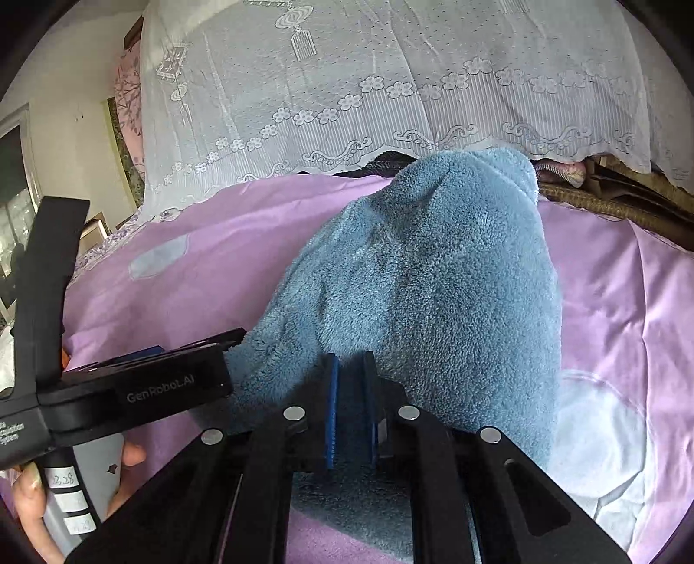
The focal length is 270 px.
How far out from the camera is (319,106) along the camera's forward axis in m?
0.478

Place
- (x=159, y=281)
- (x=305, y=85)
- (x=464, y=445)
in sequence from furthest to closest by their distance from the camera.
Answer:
1. (x=305, y=85)
2. (x=159, y=281)
3. (x=464, y=445)

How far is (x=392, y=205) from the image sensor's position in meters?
0.158

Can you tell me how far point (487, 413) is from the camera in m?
0.079

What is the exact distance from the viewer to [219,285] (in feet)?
0.892

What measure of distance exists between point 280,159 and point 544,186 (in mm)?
600

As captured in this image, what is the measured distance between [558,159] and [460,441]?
501 mm

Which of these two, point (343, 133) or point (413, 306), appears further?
point (343, 133)

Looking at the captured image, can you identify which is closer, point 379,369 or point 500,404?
point 500,404

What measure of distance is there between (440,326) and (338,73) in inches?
22.34

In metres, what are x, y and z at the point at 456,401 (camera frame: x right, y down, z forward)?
(0.040, 0.040, 0.087)

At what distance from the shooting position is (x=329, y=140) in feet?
1.721

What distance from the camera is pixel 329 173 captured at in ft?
1.905

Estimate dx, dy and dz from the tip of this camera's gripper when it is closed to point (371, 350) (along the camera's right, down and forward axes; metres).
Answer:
(0.009, -0.012, -0.014)

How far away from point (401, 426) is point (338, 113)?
23.20 inches

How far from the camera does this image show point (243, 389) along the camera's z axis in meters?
0.112

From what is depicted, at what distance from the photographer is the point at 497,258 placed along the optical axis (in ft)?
0.355

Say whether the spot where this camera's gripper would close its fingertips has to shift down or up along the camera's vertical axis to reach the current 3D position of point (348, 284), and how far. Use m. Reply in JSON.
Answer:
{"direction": "up", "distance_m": 0.042}

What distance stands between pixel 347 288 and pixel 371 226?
4.6 cm

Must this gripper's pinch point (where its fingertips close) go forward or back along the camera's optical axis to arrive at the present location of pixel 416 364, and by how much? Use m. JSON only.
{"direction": "back", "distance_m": 0.024}

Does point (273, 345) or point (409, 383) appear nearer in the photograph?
point (409, 383)

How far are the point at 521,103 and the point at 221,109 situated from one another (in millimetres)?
711

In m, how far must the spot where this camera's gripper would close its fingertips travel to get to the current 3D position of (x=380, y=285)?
0.043

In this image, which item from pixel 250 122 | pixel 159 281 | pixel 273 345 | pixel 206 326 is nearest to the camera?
pixel 273 345

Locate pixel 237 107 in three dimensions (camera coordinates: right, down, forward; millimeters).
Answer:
(-293, -489, 523)

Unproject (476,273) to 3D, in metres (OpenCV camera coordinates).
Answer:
(0.057, -0.009, 0.110)

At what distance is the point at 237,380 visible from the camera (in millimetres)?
115
